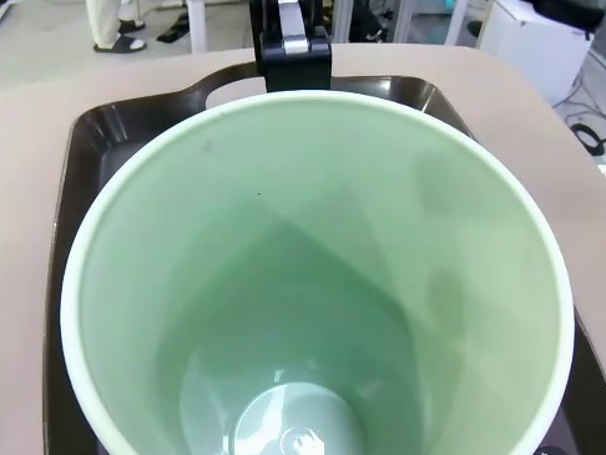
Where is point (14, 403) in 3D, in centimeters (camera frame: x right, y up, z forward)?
(-15.5, -9.4, 19.6)

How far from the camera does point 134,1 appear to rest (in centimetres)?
261.3

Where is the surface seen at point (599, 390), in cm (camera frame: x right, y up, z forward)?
(16.8, -8.9, 20.5)

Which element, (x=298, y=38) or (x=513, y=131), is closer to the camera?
(x=298, y=38)

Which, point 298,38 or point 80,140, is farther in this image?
point 80,140

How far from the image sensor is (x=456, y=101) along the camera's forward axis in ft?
1.320

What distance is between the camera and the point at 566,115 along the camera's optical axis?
6.898ft

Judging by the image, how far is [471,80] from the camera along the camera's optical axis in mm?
432

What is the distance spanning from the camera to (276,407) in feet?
0.559

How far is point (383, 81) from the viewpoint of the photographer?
36.1 cm

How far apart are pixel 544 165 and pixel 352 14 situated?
1700 millimetres

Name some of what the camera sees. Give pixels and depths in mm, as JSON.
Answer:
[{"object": "cup", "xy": [308, 318], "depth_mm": 160}]

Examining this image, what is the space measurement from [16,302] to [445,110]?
1.099 feet

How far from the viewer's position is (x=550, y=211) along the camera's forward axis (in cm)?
32.2

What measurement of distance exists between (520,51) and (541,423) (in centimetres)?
204.7

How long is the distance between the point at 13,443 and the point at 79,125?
0.220m

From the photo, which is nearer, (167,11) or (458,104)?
(458,104)

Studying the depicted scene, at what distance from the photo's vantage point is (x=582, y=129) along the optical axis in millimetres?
2043
